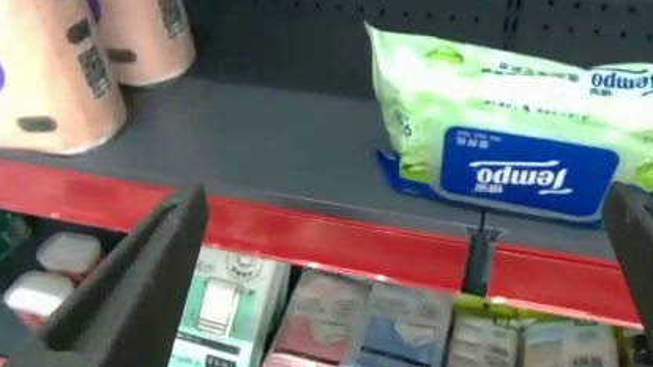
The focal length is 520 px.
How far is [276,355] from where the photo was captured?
2.267ft

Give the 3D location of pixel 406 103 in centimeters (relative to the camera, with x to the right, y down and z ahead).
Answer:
(4.4, -4.5, 29.8)

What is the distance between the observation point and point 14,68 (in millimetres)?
370

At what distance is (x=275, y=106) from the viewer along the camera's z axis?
45.3 cm

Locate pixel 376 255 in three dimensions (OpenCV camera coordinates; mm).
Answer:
(32, 49, 345)

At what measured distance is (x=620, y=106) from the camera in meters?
0.27

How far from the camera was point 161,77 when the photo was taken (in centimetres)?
48.6

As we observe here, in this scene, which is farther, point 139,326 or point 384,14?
point 384,14

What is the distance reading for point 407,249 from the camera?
13.25 inches

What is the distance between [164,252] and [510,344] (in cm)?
66.0

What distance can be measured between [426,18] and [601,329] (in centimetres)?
43.5

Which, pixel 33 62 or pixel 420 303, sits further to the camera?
pixel 420 303

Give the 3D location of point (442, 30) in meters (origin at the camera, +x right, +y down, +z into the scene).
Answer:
(0.119, -0.159, 0.549)

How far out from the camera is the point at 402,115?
30.7 centimetres

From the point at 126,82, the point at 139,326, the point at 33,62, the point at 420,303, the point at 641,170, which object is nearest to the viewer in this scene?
the point at 139,326

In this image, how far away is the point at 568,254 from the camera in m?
0.31

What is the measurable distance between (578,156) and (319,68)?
0.916 feet

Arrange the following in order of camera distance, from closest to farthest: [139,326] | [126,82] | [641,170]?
[139,326], [641,170], [126,82]

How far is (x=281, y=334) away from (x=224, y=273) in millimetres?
115

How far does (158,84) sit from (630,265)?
44.9 centimetres

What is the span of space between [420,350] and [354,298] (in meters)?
0.12

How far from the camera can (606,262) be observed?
30.1 centimetres

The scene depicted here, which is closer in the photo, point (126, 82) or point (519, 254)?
point (519, 254)
